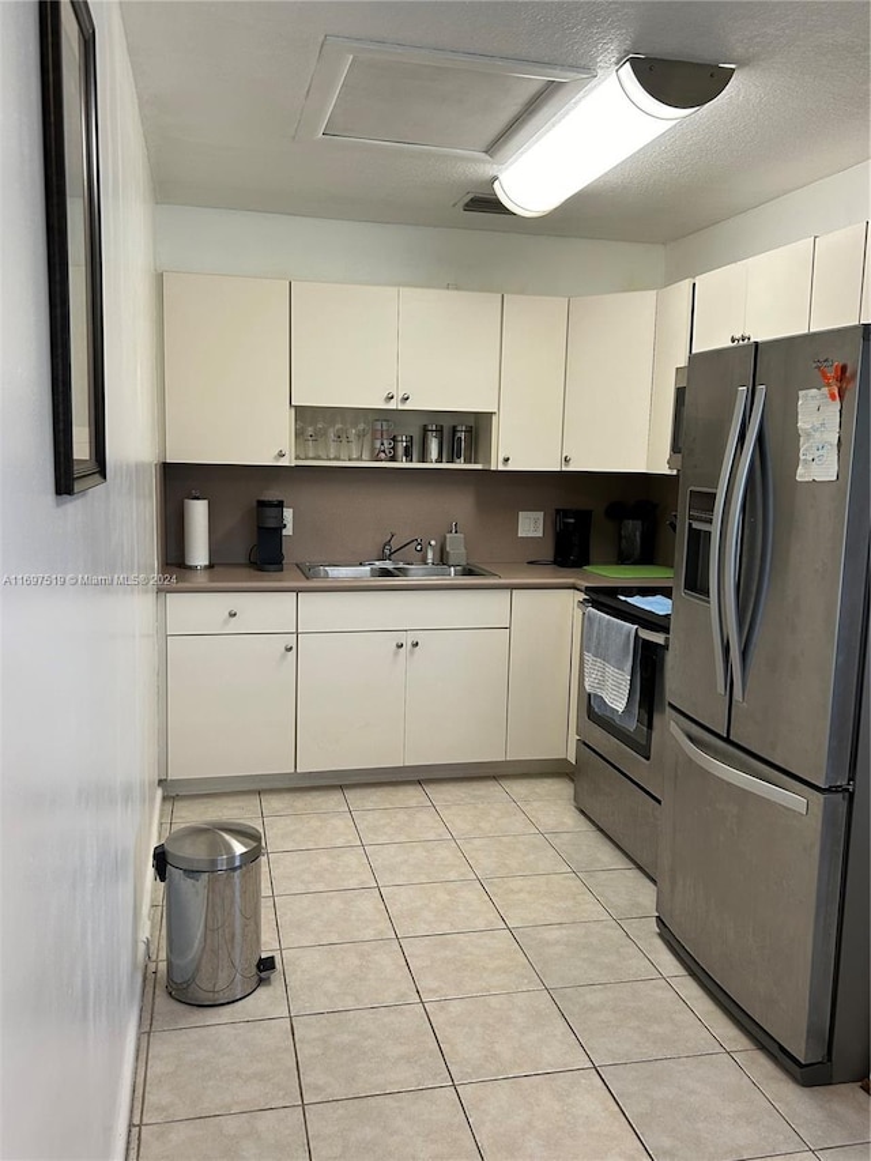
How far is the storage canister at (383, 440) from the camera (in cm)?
442.2
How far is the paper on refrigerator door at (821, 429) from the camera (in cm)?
220.9
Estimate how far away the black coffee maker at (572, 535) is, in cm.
462.1
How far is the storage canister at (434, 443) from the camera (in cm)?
446.1
